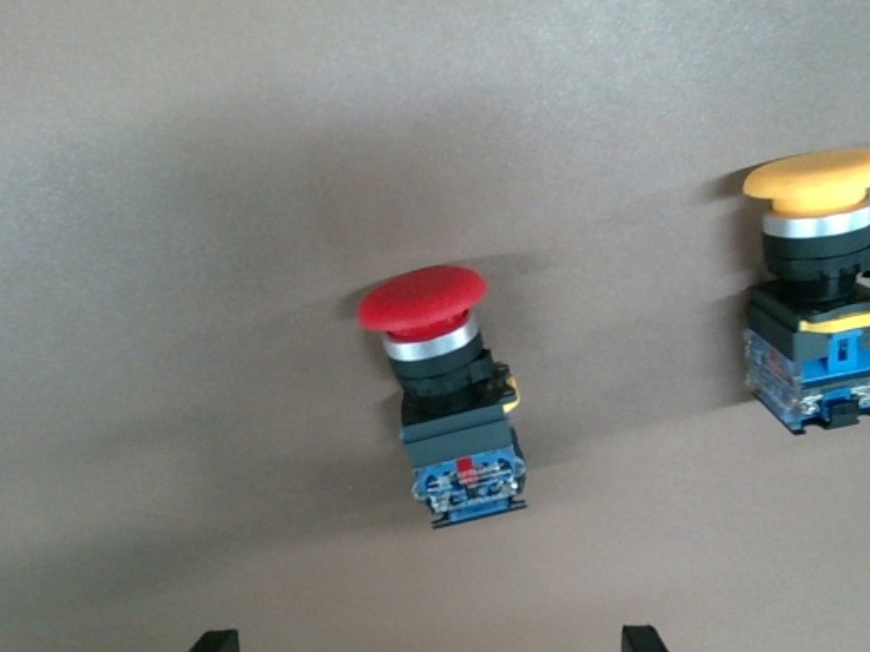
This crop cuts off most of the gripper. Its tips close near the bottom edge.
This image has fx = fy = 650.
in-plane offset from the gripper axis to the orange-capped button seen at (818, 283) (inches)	right 4.3 and up 3.6
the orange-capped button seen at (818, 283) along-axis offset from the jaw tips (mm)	28
